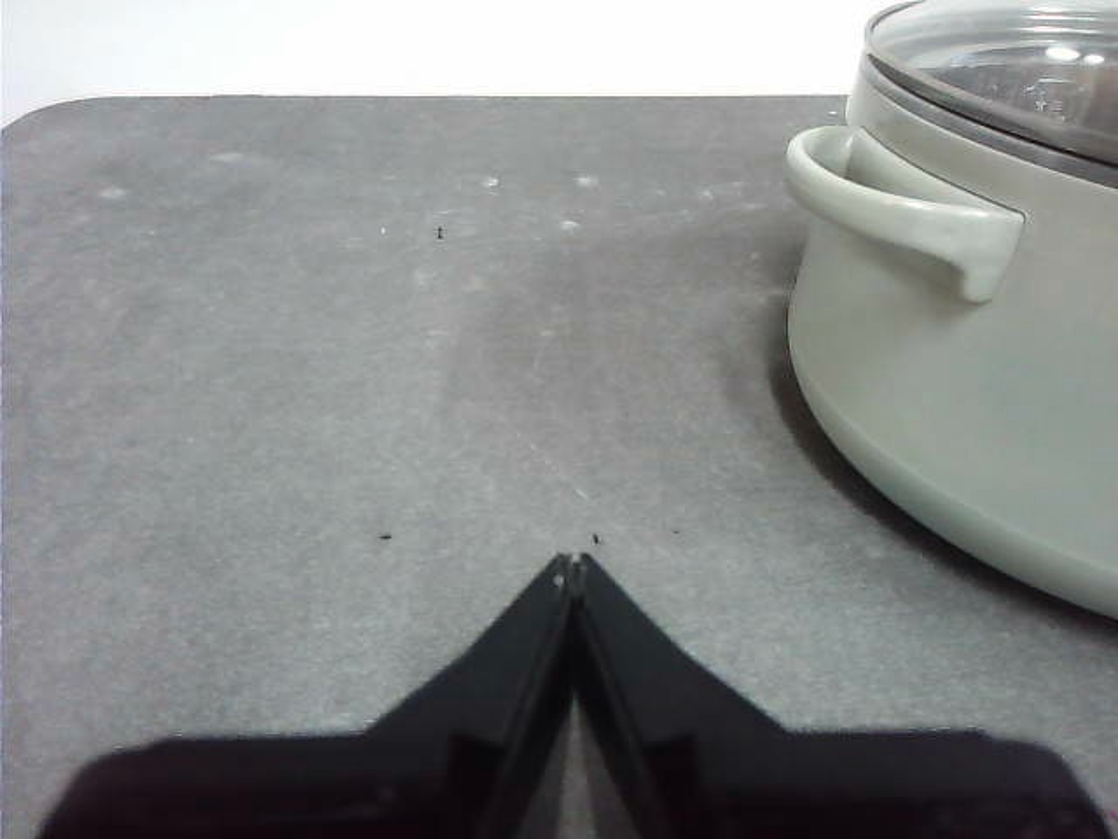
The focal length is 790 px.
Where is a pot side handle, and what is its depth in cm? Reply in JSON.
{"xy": [867, 196], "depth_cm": 20.3}
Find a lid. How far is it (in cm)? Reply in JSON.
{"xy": [1026, 69], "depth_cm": 32.6}
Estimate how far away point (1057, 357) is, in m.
0.202
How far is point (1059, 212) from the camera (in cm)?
18.9
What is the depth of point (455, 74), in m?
0.687
